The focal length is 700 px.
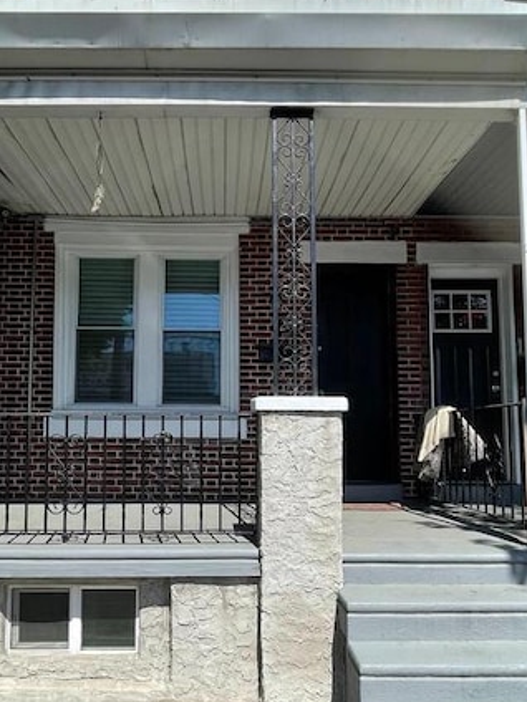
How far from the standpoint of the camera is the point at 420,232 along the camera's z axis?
7.41 m

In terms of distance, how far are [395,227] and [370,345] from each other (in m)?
1.23

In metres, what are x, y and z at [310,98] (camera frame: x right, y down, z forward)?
(0.30, -1.63, 4.74)

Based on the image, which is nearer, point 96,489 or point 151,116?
point 151,116

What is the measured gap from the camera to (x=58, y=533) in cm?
445

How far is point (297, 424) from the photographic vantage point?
4.07m

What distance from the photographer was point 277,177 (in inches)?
190

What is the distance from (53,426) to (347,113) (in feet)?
13.5

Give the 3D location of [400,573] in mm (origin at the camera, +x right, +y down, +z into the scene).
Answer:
(806, 1333, 4130)

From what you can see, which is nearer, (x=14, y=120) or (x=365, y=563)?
(x=365, y=563)

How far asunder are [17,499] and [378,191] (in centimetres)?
453

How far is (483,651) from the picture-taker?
11.7 ft

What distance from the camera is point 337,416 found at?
4.11m

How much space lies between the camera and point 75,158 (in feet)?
18.7

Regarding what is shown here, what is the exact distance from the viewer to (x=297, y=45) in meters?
4.58

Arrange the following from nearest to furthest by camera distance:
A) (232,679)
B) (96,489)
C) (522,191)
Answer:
1. (232,679)
2. (522,191)
3. (96,489)

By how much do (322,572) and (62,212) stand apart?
184 inches

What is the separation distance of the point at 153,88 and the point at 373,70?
1439 mm

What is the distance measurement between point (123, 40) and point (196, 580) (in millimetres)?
3365

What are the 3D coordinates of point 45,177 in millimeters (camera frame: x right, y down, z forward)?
(-1900, -1484, 6105)

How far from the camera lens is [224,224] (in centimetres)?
722

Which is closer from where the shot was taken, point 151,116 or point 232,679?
point 232,679

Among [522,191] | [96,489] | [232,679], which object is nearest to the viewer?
[232,679]
